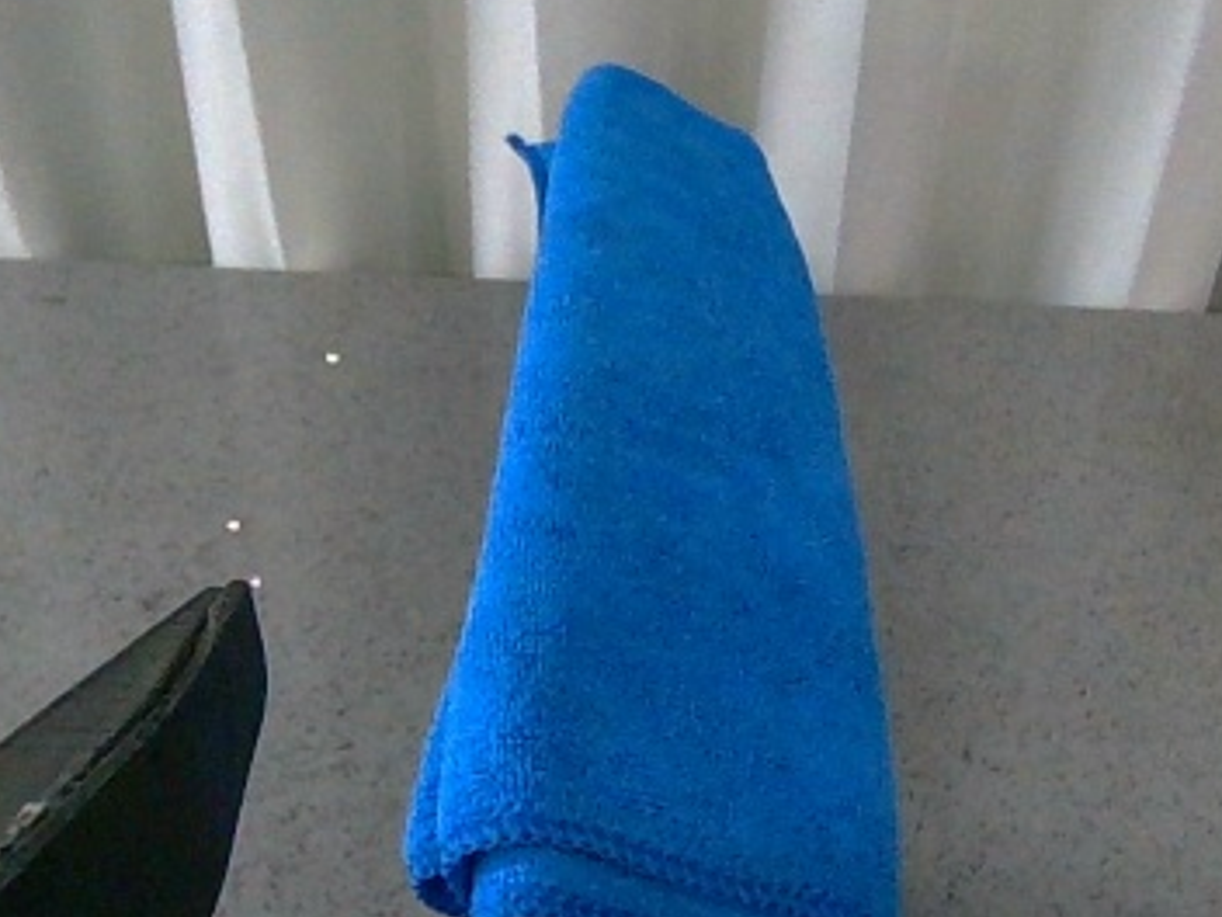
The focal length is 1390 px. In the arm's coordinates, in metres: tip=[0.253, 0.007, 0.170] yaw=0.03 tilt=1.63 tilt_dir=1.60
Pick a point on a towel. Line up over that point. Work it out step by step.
Towel: at (668, 581)
Spot straight below the gripper: below the image
Error right in the image ≈ -0.010 m
Error up in the image ≈ 0.175 m
Image right, in the arm's axes = (cos(yaw), sin(yaw)) = (cos(0.03), sin(0.03)) = (1.000, 0.030)
Image up, in the arm's axes = (-sin(yaw), cos(yaw)) = (-0.030, 1.000)
Move = error right * image right + error up * image up = -0.010 * (1.000, 0.030) + 0.175 * (-0.030, 1.000) = (-0.015, 0.175) m
Goal = tip + move = (0.253, 0.007) + (-0.015, 0.175) = (0.238, 0.182) m
Length of the move = sqrt((-0.015)^2 + 0.175^2) = 0.176 m
Lined up before the move (within 0.02 m)? 0.176 >= 0.02, so no
